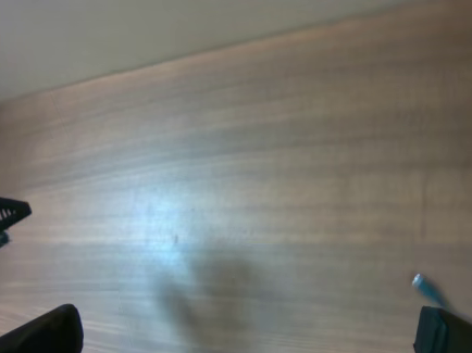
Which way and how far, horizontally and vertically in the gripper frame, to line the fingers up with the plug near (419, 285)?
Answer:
Right by 20.4cm / down by 21.3cm
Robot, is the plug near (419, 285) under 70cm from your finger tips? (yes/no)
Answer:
Yes
